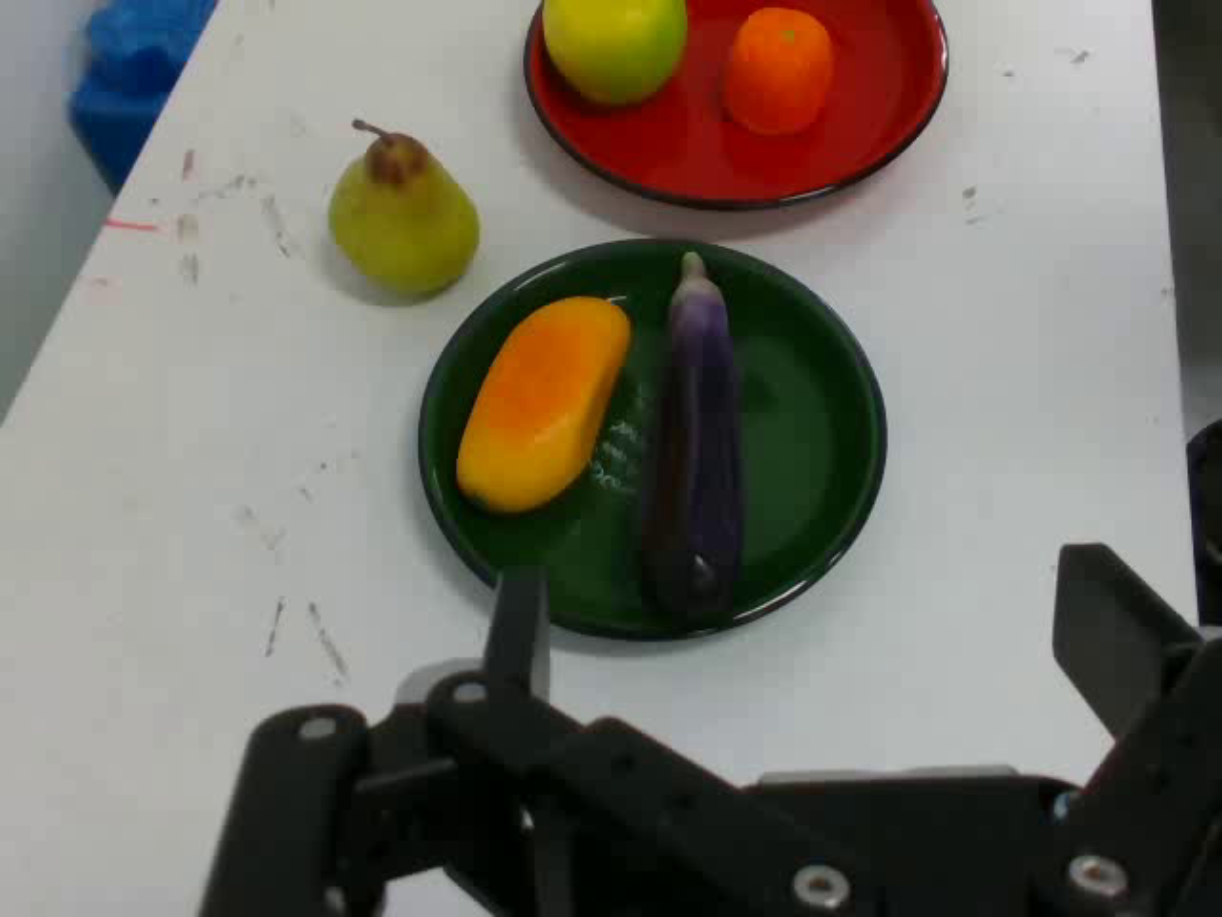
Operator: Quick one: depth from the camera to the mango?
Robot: about 21.1 in
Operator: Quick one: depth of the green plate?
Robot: about 22.6 in
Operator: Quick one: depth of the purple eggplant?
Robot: about 20.7 in
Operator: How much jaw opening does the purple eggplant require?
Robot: about 1.6 in
